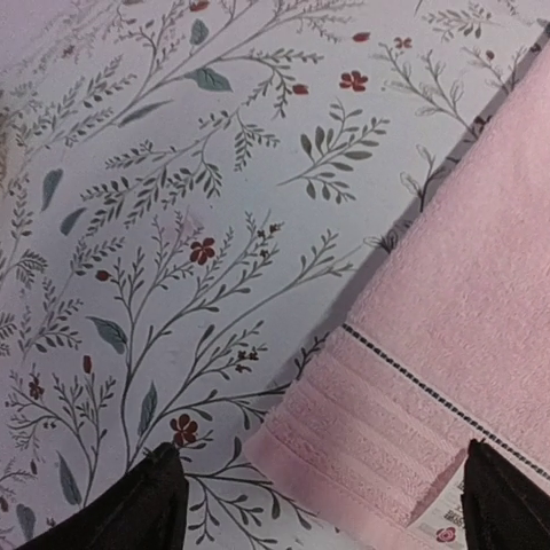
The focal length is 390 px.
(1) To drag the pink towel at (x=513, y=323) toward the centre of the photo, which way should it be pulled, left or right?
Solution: left
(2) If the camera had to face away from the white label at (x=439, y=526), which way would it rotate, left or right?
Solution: left
